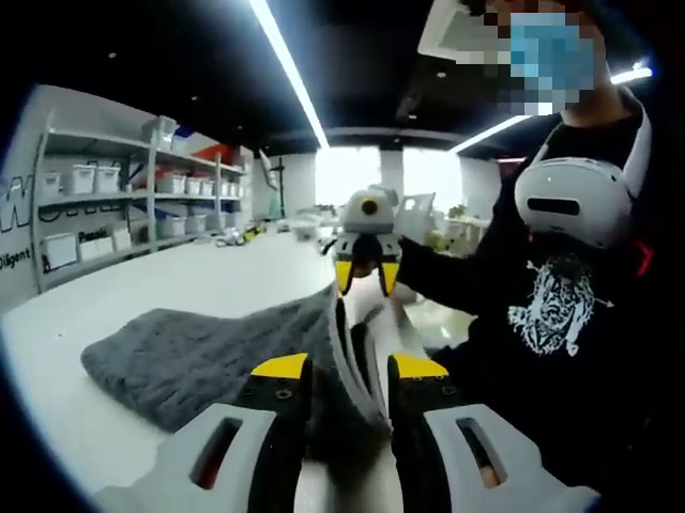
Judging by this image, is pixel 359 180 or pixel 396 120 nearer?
pixel 396 120

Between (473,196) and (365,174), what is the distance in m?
3.058

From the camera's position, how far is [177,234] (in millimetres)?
2380

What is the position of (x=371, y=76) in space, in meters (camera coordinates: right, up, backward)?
(0.359, 2.541, -2.442)

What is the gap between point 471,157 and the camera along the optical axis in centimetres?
524.0

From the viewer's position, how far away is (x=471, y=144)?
4.526 meters

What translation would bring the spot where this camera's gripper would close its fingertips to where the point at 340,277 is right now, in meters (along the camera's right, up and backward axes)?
(-0.005, 0.023, -0.164)

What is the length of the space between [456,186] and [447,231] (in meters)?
2.087

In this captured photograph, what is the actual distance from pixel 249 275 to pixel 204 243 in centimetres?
95.5

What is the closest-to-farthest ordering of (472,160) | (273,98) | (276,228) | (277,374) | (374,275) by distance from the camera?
(277,374) < (374,275) < (276,228) < (273,98) < (472,160)

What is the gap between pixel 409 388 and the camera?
0.074 meters

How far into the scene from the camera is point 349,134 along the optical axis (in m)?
4.741

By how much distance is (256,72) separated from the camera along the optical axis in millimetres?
2021

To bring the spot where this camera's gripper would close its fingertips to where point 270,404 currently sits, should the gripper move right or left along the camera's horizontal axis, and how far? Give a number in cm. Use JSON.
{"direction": "left", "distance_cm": 2.5}

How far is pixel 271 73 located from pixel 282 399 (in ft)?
11.021

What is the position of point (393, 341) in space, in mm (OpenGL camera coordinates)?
(55, -101, -250)

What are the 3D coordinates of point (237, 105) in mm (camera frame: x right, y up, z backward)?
(-1755, 2421, -2721)

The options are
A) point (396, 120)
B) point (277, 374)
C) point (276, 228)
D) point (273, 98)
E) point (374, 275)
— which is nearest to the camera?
point (277, 374)

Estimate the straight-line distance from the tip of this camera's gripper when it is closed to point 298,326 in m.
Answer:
0.113

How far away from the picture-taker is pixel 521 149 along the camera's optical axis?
4.065 metres

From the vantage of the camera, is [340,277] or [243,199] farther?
[243,199]

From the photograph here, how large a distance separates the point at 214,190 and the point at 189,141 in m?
1.182

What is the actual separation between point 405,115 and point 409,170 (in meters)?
1.952

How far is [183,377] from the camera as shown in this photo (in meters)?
0.137

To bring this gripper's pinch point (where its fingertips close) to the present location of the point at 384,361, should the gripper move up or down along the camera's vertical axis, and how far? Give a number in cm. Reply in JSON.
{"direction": "down", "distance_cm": 5.8}

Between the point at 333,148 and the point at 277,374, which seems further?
the point at 333,148

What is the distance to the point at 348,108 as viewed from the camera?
138.94 inches
